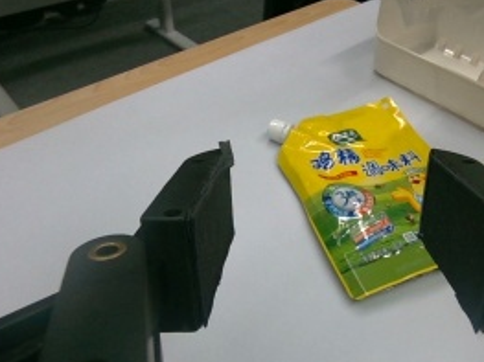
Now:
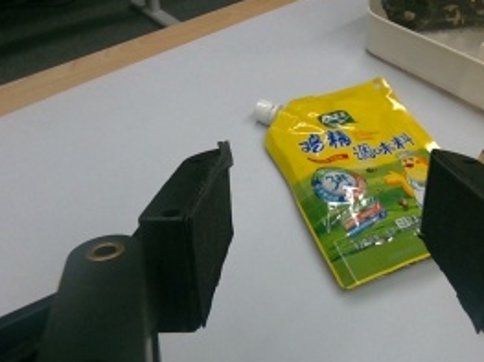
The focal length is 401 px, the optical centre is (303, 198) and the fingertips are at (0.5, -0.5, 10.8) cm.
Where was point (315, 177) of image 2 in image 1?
[326, 193]
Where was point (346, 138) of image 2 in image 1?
[356, 156]
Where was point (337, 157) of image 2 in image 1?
[347, 173]
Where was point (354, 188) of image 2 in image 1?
[363, 203]
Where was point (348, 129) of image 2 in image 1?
[357, 147]
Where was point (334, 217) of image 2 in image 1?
[343, 231]
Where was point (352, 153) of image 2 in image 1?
[361, 170]
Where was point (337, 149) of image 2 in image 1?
[347, 166]
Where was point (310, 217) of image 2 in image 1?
[321, 231]
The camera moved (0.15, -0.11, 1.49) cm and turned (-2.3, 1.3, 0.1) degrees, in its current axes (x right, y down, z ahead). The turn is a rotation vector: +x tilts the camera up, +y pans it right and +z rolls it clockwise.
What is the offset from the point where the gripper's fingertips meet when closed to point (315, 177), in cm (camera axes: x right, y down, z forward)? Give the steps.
In image 1: (326, 193)
Lens distortion: small
Without the rotation = (326, 193) rotated by (2.3, -1.3, -0.1) degrees = (317, 177)
Shift in x = 317 - 315 = 2 px, too small to triangulate
Estimated depth: about 31.2 cm
Right of the camera = (x - centre x) * depth / focal length = (315 - 303) * 31.2 / 401 = 0.9 cm
Down from the camera = (y - centre y) * depth / focal length = (177 - 198) * 31.2 / 401 = -1.6 cm
From the fingertips = (right, down, depth) - fingertips = (0.9, -1.6, 31.2) - (0.5, -0.5, 10.8) = (0.4, -1.1, 20.4) cm
If I closed now, would that point be between the fingertips? no
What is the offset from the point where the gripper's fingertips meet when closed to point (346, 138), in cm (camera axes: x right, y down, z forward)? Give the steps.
In image 1: (356, 156)
Lens distortion: small
Without the rotation = (356, 156) rotated by (2.3, -1.3, -0.1) degrees = (347, 140)
Shift in y = 140 - 138 = 2 px, too small to triangulate
Estimated depth: about 35.2 cm
Right of the camera = (x - centre x) * depth / focal length = (346 - 303) * 35.2 / 401 = 3.8 cm
Down from the camera = (y - centre y) * depth / focal length = (138 - 198) * 35.2 / 401 = -5.3 cm
From the fingertips = (right, down, depth) - fingertips = (3.8, -5.3, 35.2) - (0.5, -0.5, 10.8) = (3.3, -4.8, 24.4) cm
If I closed now, would that point be between the fingertips? no
